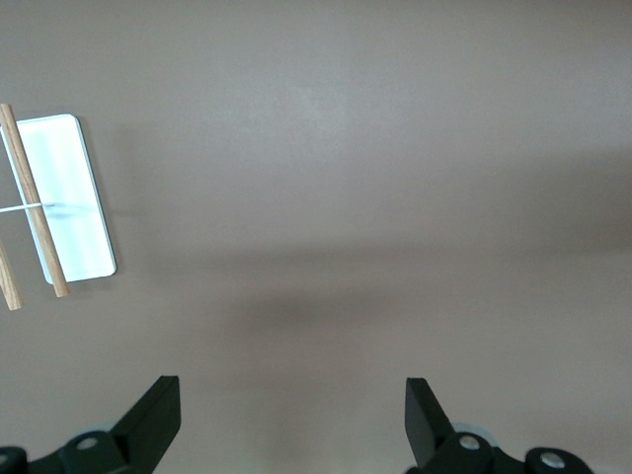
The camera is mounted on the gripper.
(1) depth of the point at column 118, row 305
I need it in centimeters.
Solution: 59.9 centimeters, roughly.
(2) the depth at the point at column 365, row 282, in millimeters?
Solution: About 605 millimeters.
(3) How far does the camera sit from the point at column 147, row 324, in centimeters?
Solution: It's 60.6 centimeters away.
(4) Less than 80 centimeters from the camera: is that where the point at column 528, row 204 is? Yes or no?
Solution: Yes
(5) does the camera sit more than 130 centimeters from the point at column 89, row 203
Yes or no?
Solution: No
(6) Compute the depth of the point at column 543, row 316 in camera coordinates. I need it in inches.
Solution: Around 24.7 inches.
